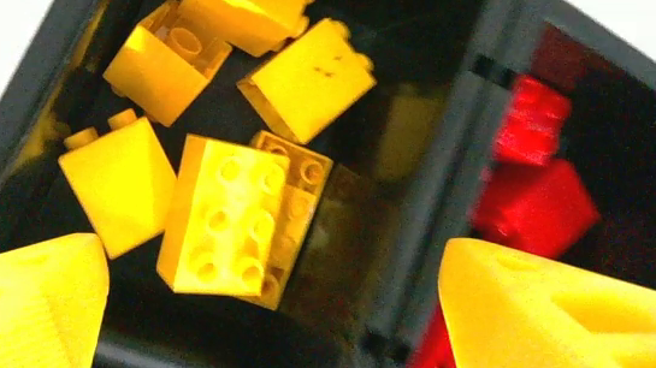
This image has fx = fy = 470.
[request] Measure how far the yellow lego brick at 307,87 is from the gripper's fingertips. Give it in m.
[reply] 0.096m from the fingertips.
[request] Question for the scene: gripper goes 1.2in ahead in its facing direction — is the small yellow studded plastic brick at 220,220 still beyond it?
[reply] yes
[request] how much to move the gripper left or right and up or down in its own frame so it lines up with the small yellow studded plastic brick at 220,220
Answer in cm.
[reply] The in-plane displacement from the gripper axis to the small yellow studded plastic brick at 220,220 amounts to 1.7cm left and 3.1cm down.
